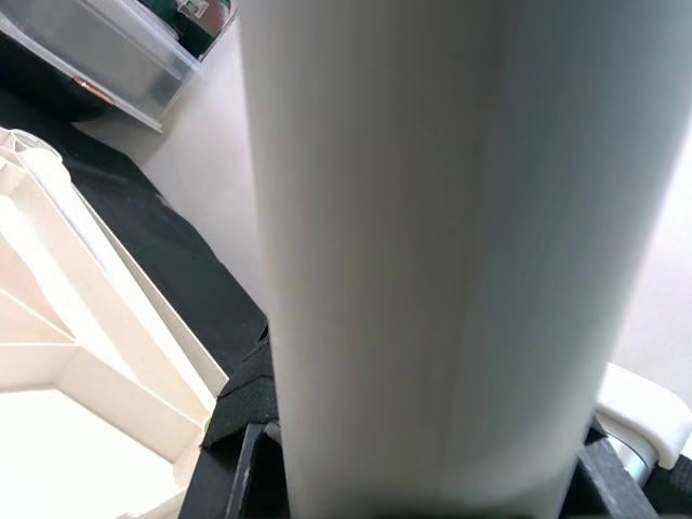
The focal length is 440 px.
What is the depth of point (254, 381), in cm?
7.3
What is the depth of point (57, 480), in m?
0.243
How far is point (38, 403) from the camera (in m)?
0.273
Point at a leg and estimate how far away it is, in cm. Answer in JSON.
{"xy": [411, 271], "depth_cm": 4.1}
